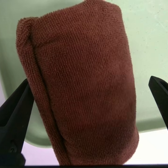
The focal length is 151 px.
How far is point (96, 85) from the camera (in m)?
0.095
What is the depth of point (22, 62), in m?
0.093
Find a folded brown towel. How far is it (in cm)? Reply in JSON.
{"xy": [84, 89], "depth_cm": 9.4}
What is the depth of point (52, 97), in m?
0.101
